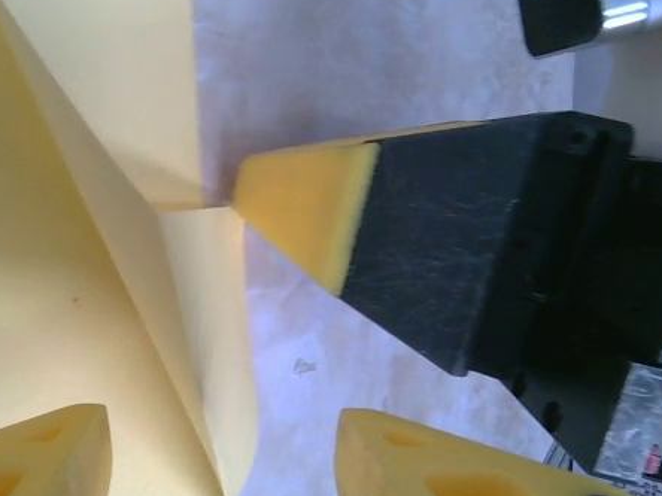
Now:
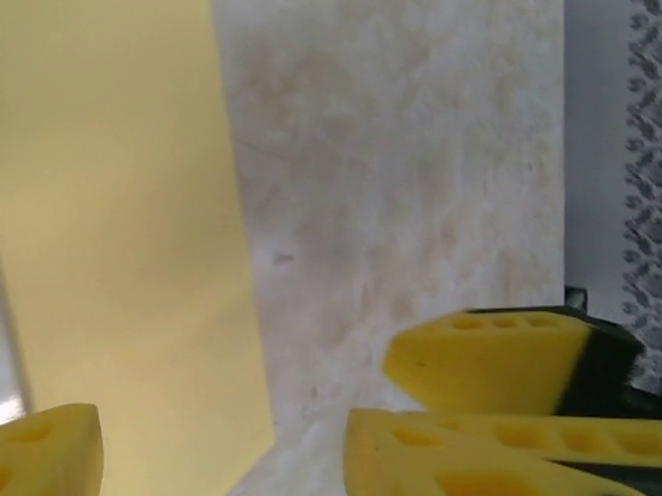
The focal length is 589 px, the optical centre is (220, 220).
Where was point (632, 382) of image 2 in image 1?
moved
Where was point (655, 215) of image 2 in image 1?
hidden
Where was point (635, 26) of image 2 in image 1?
hidden
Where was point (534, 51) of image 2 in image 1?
hidden
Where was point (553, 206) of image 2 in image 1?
hidden
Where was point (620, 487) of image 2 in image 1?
on the gripper
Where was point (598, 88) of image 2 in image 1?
hidden
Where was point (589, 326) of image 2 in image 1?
moved
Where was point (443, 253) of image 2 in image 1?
hidden
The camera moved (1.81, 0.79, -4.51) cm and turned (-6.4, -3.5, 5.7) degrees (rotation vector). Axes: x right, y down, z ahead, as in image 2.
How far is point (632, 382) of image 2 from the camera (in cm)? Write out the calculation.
Match in image 1: it moved, so can't triangulate
Depth by eye: about 18.1 cm
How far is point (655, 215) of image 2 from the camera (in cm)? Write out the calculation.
Match in image 1: hidden, so can't triangulate
Depth by eye: about 59.0 cm
